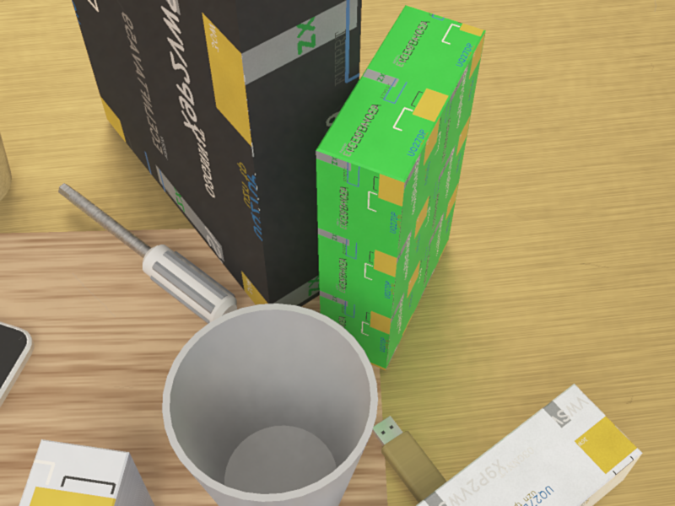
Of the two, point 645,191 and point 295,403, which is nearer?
point 295,403

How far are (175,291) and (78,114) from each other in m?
0.164

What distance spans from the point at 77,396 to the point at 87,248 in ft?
0.315

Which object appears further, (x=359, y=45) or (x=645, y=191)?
(x=645, y=191)

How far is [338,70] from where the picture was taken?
0.407 m

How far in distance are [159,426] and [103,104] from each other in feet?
0.718

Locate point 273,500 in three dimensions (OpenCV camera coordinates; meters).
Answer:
(-0.025, 0.098, 0.378)

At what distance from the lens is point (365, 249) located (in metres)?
0.433

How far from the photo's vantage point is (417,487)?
1.563 ft

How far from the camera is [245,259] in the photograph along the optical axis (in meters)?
0.511

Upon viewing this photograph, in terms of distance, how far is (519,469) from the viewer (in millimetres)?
452

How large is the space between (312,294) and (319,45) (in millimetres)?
188

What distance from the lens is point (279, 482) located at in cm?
48.3

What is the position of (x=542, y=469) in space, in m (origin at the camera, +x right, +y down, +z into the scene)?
(0.096, 0.102, 0.452)

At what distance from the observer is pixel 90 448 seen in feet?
1.328

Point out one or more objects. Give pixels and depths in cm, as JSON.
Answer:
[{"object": "screwdriver", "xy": [164, 266], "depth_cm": 53.5}, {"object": "box", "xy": [394, 177], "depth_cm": 38.2}]

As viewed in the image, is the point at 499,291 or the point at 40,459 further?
the point at 499,291

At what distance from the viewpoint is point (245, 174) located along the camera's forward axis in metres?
0.433
